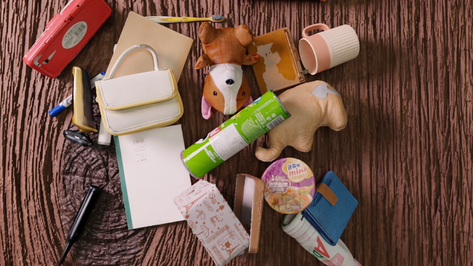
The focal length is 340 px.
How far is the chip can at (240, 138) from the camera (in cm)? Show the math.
Edge pixels: (186, 168), (281, 102)
Actual span across the line of sight ≈ 23.9 cm
Span in pixels = √((281 − 186)² + (168 − 102)²) = 116 px
Depth = focal length × actual span / span in pixels = 340 × 23.9 / 116 = 70.1 cm
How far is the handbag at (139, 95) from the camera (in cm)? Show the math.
Edge pixels: (129, 47), (152, 129)
Actual span across the line of sight ≈ 17.5 cm
Span in pixels = √((152 − 129)² + (129 − 47)²) = 85 px
Depth = focal length × actual span / span in pixels = 340 × 17.5 / 85 = 70.0 cm
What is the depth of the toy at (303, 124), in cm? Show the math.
Edge pixels: (254, 153), (347, 117)
Actual span across the line of sight ≈ 21.7 cm
Span in pixels = √((347 − 254)² + (153 − 117)²) = 100 px
Depth = focal length × actual span / span in pixels = 340 × 21.7 / 100 = 73.8 cm
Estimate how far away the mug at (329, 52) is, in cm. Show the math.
Edge pixels: (298, 48), (359, 48)
Actual span across the line of sight ≈ 13.7 cm
Span in pixels = 359 − 298 = 61 px
Depth = focal length × actual span / span in pixels = 340 × 13.7 / 61 = 76.4 cm
